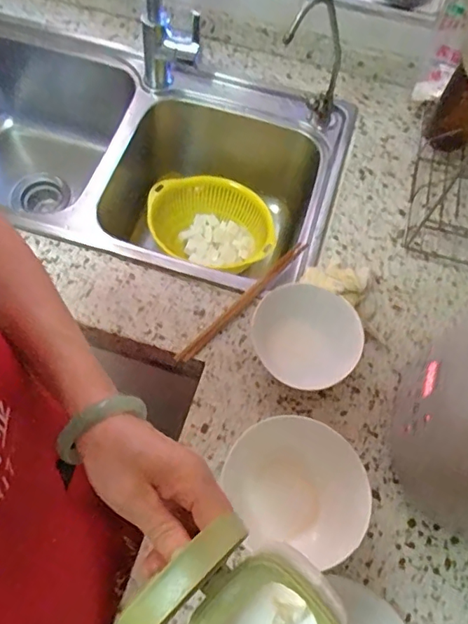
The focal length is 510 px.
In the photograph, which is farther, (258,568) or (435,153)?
(435,153)

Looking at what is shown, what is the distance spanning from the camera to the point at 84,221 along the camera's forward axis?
29.40 inches

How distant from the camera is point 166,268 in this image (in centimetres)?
69.6

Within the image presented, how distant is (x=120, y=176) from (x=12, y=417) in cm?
66.0

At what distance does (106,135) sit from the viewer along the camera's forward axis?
1.03 metres

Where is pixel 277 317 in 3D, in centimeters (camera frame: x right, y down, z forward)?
(5.2, 0.7, 62.3)

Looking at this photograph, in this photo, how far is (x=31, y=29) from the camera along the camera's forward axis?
0.89 metres

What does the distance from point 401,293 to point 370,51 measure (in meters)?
0.42

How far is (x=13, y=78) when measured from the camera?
1003mm

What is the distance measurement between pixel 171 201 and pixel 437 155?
458 mm

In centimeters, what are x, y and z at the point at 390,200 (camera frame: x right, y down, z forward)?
(23.0, -16.3, 78.5)

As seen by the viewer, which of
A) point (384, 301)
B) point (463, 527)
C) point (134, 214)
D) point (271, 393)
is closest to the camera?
point (463, 527)

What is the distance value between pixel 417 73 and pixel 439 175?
170 millimetres

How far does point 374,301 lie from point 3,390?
1.699 feet

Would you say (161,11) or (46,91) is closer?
(161,11)

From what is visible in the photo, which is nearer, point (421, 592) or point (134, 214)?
point (421, 592)

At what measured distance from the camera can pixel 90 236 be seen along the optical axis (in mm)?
738

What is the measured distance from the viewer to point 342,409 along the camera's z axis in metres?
0.64

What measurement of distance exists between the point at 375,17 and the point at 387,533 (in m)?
0.75

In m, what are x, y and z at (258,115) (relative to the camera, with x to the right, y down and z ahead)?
(0.039, -0.320, 0.857)

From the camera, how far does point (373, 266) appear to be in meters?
0.73

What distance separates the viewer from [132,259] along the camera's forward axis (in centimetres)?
69.9

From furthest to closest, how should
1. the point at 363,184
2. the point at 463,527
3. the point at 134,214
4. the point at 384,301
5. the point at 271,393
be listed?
1. the point at 134,214
2. the point at 363,184
3. the point at 384,301
4. the point at 271,393
5. the point at 463,527
